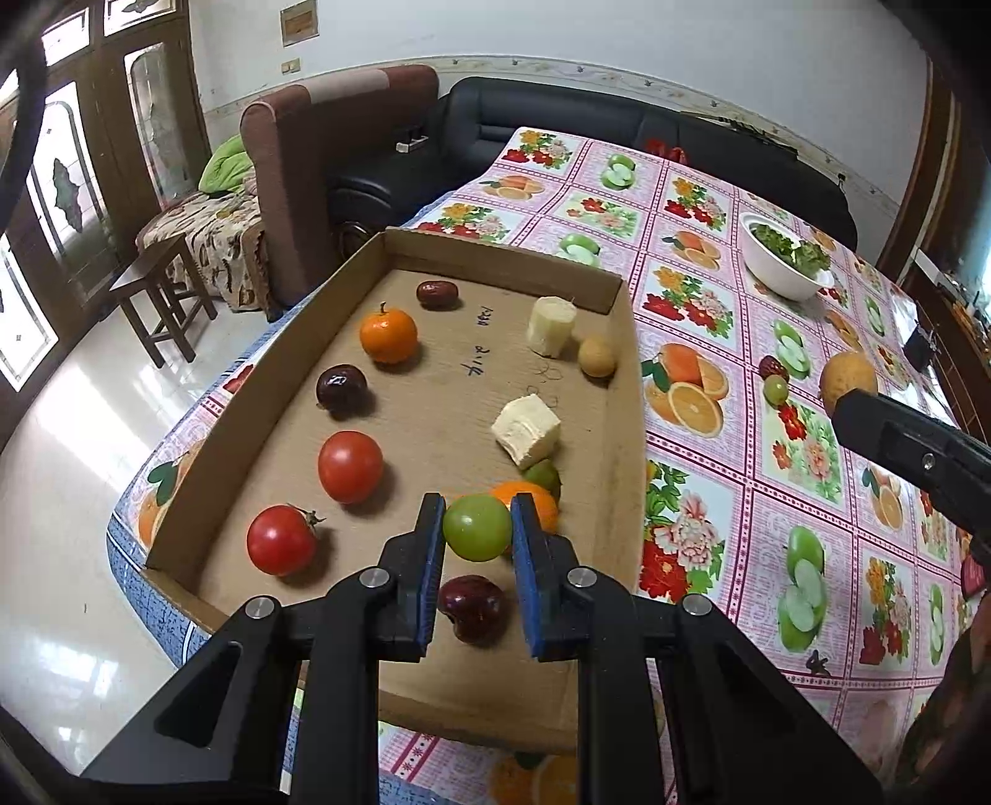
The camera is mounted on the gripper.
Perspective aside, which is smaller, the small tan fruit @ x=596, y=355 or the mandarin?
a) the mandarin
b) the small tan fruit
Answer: b) the small tan fruit
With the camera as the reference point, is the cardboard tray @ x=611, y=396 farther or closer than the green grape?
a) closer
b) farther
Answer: b) farther
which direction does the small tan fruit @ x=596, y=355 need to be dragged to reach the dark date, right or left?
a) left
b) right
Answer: a) left
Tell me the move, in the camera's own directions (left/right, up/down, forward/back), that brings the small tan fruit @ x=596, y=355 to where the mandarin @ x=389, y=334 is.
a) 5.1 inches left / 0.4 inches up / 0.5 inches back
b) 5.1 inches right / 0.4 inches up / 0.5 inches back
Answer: a) 5.1 inches left / 0.4 inches up / 0.5 inches back
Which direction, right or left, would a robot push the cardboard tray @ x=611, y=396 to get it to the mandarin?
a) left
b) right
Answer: a) left
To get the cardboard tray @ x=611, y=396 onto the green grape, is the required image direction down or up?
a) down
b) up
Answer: a) down
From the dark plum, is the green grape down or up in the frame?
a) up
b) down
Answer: b) down
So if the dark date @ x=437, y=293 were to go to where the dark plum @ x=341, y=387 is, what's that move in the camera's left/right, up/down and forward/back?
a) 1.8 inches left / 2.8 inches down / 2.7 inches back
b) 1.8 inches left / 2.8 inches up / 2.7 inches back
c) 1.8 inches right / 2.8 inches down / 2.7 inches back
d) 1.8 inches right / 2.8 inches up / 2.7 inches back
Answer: a) 1.8 inches left / 2.8 inches down / 2.7 inches back
